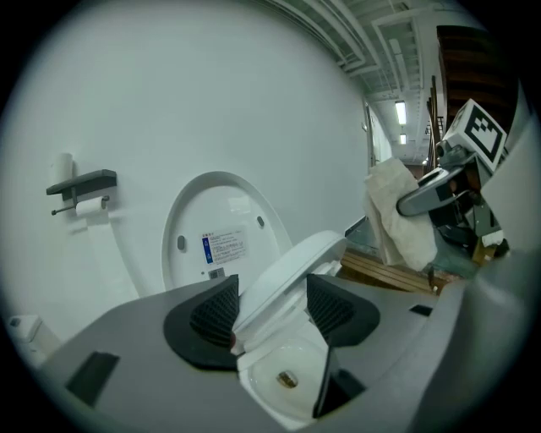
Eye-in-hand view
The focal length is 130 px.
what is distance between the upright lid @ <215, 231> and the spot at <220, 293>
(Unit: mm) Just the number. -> 334
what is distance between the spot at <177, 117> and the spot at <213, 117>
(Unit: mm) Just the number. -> 145
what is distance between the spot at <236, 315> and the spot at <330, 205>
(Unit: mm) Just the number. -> 1124
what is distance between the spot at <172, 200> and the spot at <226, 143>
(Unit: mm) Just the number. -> 315
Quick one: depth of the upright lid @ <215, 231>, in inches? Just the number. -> 14.5
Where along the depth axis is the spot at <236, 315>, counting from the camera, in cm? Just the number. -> 7.8
